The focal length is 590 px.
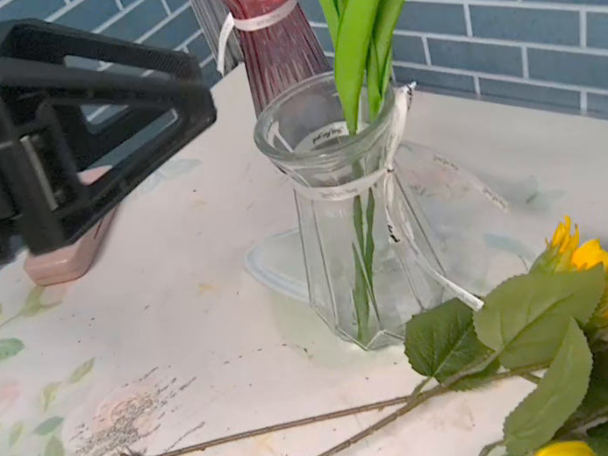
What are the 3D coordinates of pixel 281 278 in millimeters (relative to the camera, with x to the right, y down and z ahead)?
(-20, 46, 554)

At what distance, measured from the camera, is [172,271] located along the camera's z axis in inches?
24.23

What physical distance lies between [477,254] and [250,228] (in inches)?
9.43

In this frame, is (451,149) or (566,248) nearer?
(566,248)

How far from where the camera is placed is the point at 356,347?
0.476m

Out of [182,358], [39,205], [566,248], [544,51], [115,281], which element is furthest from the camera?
[115,281]

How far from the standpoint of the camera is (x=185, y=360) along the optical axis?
0.524 metres

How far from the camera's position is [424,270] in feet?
1.392

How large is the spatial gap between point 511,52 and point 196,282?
39.6 cm

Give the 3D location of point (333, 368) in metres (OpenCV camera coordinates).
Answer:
(0.025, 0.106, 0.469)

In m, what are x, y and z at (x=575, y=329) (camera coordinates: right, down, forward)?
(0.176, 0.062, 0.372)

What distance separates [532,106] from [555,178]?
0.462 feet

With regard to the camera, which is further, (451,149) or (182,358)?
(451,149)

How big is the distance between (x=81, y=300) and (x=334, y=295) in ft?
1.054

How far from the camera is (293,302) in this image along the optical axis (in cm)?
53.0

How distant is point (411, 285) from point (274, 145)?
0.139 metres

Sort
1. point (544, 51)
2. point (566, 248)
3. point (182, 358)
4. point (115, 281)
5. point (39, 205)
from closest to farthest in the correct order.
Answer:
1. point (39, 205)
2. point (566, 248)
3. point (182, 358)
4. point (544, 51)
5. point (115, 281)

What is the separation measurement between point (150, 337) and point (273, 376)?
0.141m

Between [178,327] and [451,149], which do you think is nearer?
[178,327]

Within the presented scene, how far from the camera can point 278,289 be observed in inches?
21.52

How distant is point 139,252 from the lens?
0.657 metres

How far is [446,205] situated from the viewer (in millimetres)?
554

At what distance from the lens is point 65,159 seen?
0.760ft
